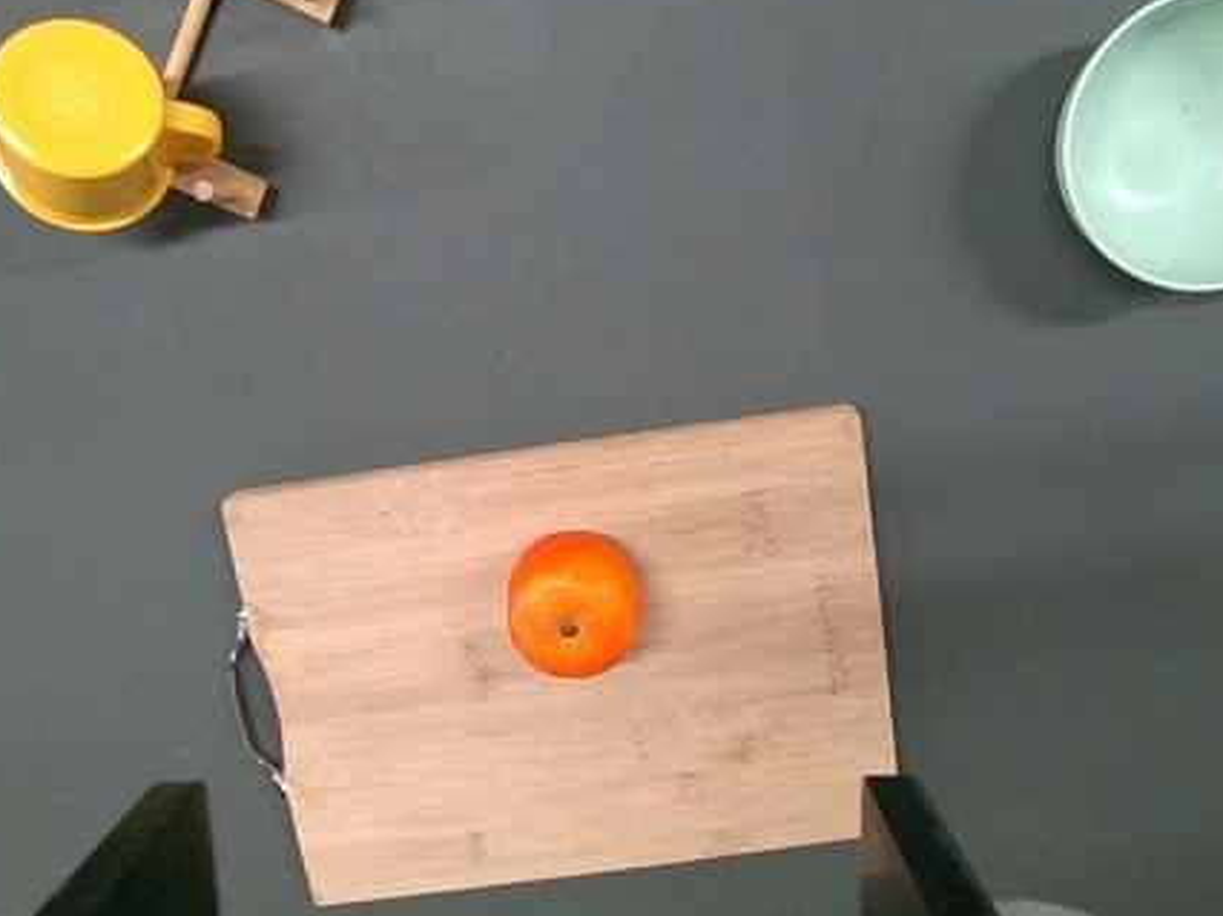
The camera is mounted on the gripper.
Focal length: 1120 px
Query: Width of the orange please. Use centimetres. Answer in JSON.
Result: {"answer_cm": 6.6}
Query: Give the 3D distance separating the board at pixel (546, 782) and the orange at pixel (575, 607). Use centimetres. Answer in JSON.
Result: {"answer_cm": 13.7}
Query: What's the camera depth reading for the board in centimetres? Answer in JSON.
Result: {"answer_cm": 60.1}
